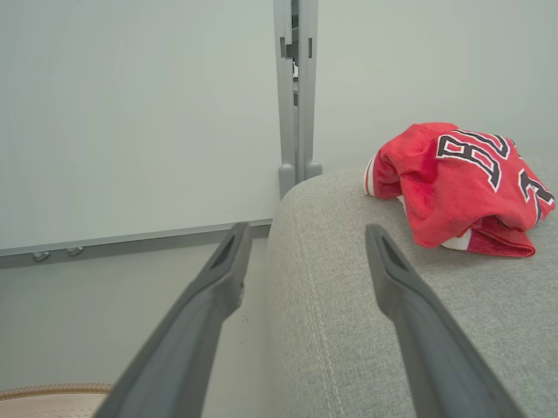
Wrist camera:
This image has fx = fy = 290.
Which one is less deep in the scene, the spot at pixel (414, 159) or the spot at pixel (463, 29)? spot at pixel (414, 159)
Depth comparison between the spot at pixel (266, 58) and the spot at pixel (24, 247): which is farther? spot at pixel (24, 247)
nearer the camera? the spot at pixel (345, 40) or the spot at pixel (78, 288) spot at pixel (345, 40)
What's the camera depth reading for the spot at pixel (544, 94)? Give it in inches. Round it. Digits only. 26
